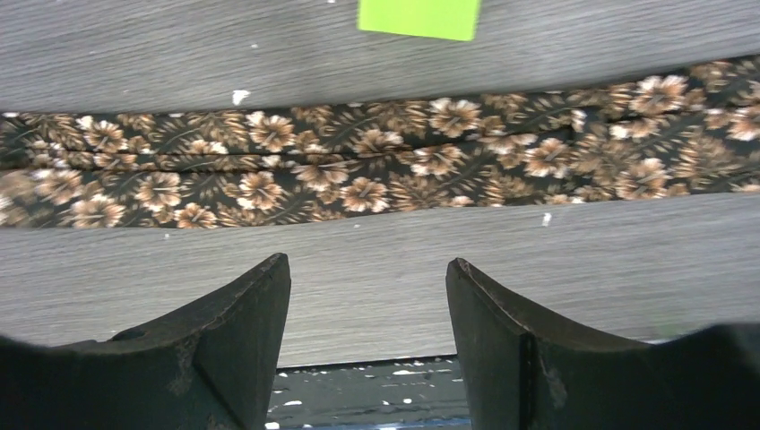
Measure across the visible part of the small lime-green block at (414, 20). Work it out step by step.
Real size ≈ 5.1 cm
Edges: (358, 20), (477, 20)
Apparent size = 477 - 358 = 119 px
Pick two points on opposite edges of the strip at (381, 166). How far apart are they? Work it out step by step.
Real size ≈ 5.9 cm
Edges: (377, 102), (385, 211)
Apparent size = sqrt((385 - 377)^2 + (211 - 102)^2) = 109 px
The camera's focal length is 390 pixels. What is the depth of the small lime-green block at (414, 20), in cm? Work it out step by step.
Depth = focal length * real size / apparent size = 390 * 5.1 / 119 = 16.7 cm
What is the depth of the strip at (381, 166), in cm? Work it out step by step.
Depth = focal length * real size / apparent size = 390 * 5.9 / 109 = 21.1 cm
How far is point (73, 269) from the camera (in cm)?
26.2
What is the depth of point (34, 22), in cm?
19.8
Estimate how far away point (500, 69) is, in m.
0.19
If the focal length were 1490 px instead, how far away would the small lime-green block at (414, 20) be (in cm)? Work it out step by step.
Depth = focal length * real size / apparent size = 1490 * 5.1 / 119 = 63.9 cm
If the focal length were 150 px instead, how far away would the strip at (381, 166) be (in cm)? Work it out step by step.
Depth = focal length * real size / apparent size = 150 * 5.9 / 109 = 8.1 cm
